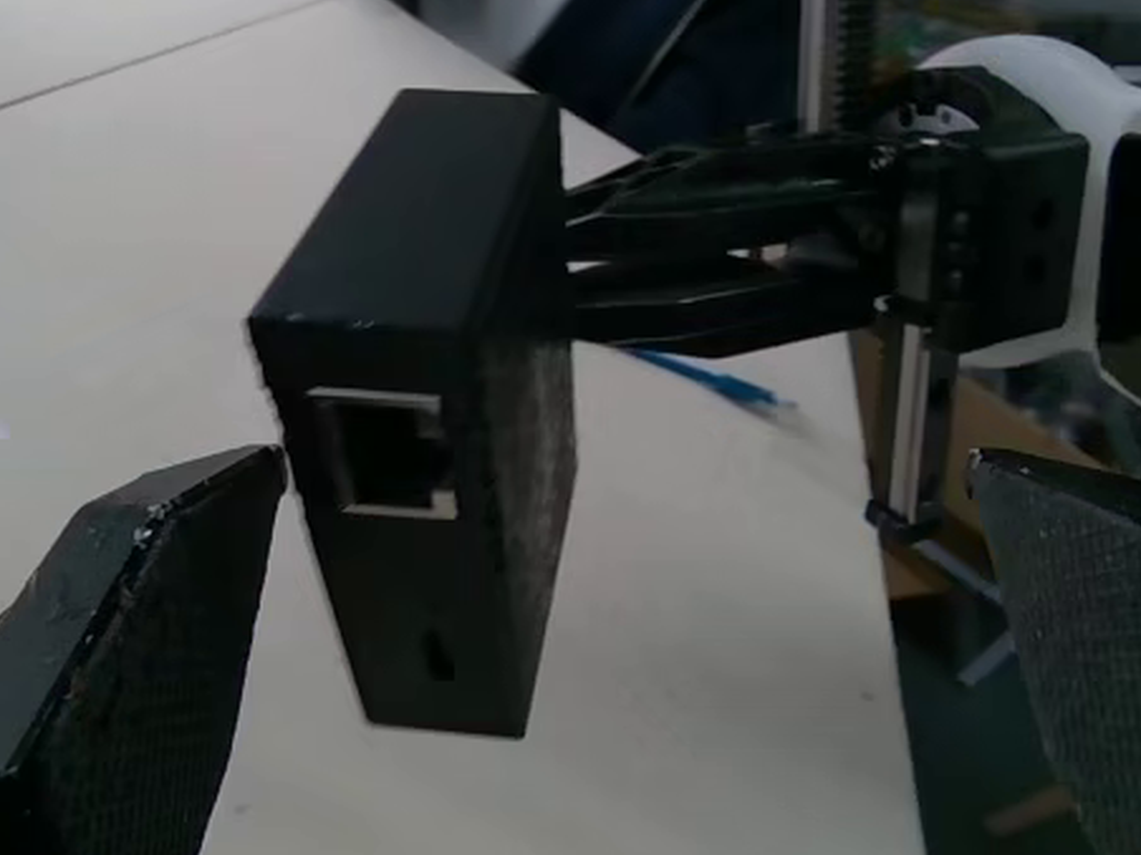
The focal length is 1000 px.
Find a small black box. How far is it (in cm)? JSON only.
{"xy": [410, 329], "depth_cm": 8.9}
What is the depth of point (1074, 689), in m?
0.083
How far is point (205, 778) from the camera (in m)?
0.081
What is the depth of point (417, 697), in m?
0.116
